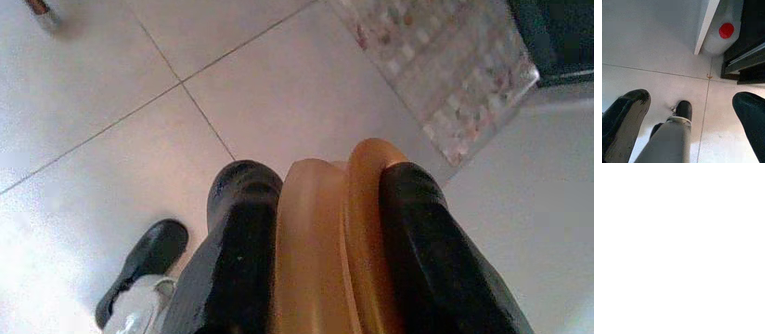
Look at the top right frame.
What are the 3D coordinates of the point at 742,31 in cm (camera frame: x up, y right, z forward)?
(16.2, 19.2, 44.5)

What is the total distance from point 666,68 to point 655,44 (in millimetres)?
123

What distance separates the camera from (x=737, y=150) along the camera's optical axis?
0.638 m

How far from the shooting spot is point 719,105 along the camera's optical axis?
0.637 meters

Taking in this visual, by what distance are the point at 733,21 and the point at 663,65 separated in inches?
13.49

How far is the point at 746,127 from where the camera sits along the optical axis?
3.42 inches

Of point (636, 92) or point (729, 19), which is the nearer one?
point (636, 92)

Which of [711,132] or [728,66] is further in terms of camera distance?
[711,132]

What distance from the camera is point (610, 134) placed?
0.056m

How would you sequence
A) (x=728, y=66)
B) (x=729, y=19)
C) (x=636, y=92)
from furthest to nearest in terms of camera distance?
(x=728, y=66), (x=729, y=19), (x=636, y=92)

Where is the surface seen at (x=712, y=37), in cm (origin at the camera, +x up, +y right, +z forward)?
(14.8, 9.9, 46.2)

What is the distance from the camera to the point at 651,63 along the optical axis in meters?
0.641

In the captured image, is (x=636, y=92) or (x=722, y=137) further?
(x=722, y=137)

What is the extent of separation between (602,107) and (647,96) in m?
0.668

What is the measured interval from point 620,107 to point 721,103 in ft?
2.006

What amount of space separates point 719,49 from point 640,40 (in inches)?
14.66

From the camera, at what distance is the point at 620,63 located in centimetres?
64.9

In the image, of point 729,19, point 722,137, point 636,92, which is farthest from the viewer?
point 722,137

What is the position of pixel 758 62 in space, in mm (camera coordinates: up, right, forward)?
(45, 178, 328)

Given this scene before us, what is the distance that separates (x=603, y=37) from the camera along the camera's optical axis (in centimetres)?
65.6

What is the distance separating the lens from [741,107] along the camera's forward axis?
0.093 meters

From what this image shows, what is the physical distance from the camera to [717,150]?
637 mm

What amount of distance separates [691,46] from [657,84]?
0.789ft
